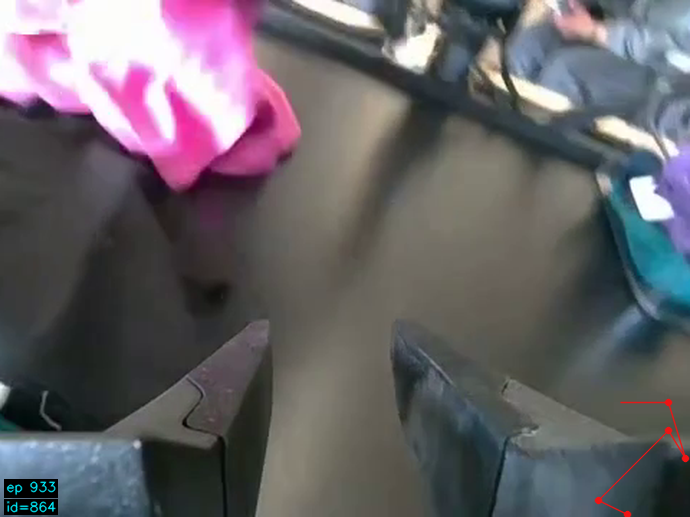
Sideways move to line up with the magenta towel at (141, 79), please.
11.5 centimetres left

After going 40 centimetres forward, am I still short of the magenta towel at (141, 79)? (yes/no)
no

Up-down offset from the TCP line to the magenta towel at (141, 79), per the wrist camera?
6.5 centimetres up

